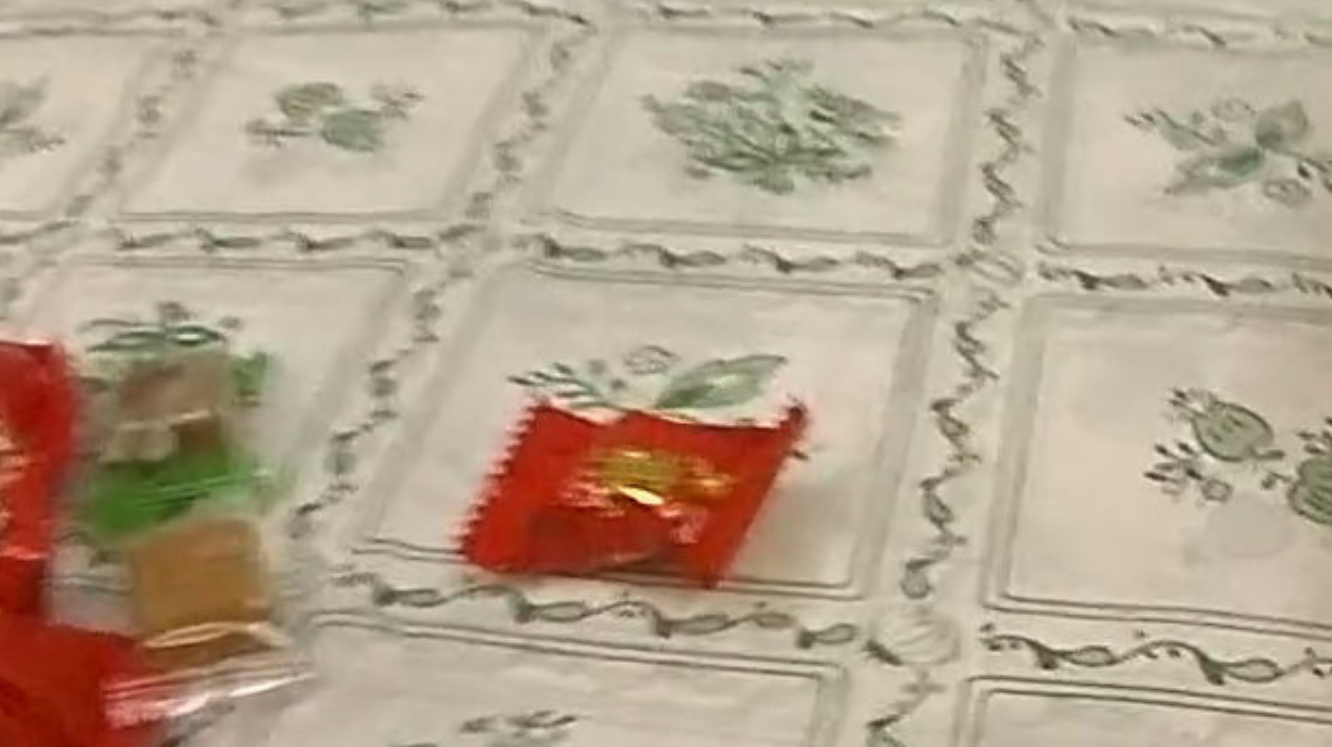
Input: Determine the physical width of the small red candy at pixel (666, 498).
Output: 0.025 m
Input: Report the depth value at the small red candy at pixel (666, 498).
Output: 0.234 m
